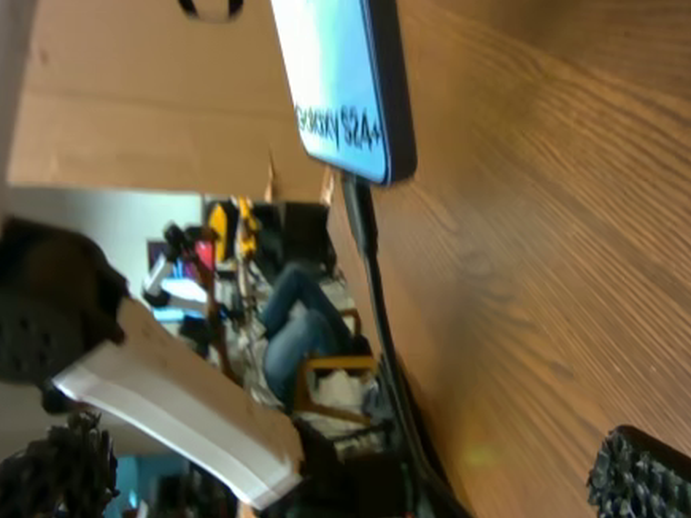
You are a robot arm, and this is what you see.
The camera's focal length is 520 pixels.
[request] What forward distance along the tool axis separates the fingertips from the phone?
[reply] 5.7 cm
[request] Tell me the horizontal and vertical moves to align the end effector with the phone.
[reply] 0.7 cm to the left, then 7.4 cm up
